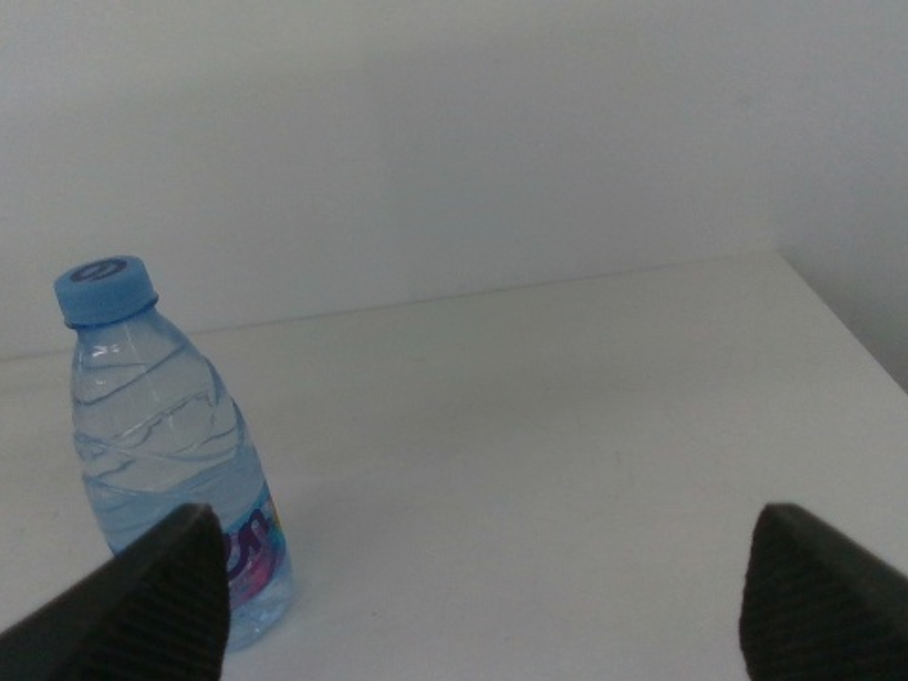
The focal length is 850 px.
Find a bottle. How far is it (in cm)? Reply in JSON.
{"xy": [165, 447], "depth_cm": 31.4}
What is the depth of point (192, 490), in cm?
32.0
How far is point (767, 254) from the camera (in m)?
0.622
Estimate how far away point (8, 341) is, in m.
0.661
